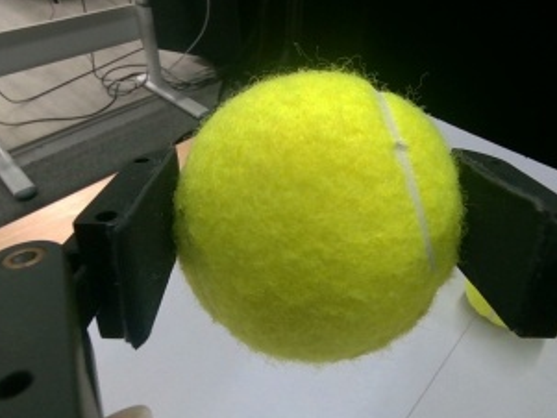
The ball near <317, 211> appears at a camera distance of 2.4 in.
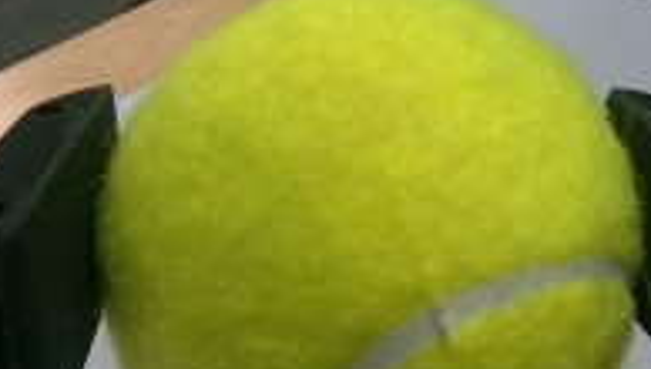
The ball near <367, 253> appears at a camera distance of 2.3 in.
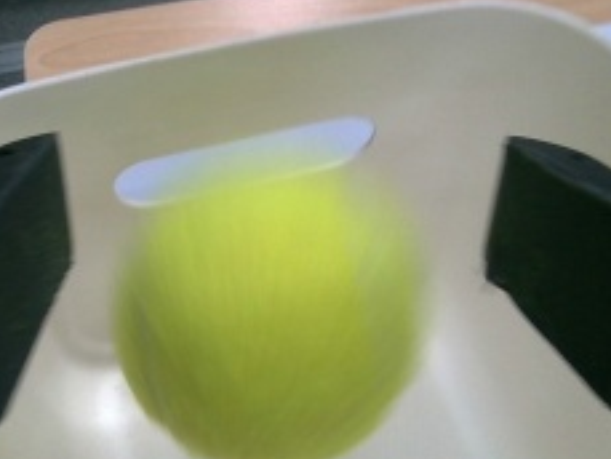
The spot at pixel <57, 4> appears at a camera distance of 50.4 in.
